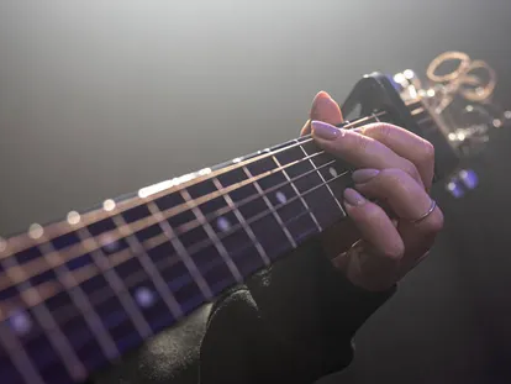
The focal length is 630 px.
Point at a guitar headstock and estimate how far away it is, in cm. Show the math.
Position in the image: (459, 109)
Edges: (433, 59), (477, 183)
Size in the image = sqrt((477 - 433)^2 + (183 - 59)^2) = 132 px
Physical size: about 10.2 cm
Depth = focal length * physical size / size in the image = 630 * 10.2 / 132 = 48.7 cm
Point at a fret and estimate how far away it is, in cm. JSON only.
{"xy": [10, 345], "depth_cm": 20.6}
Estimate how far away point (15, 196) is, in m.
0.57
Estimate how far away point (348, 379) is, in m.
0.59
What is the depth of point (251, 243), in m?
0.28
